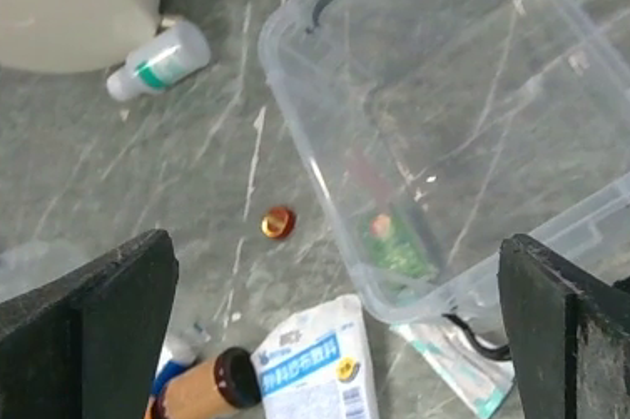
If you're looking at the brown bottle at (213, 391) in the image and want to look at the white plastic packet at (313, 363) next, which way do you shift your gaze, left or right?
A) right B) left
A
If this shot were printed on clear film and looked at from the front, would the white plastic packet at (313, 363) appear on the right or left of the brown bottle at (213, 391)?
A) left B) right
B
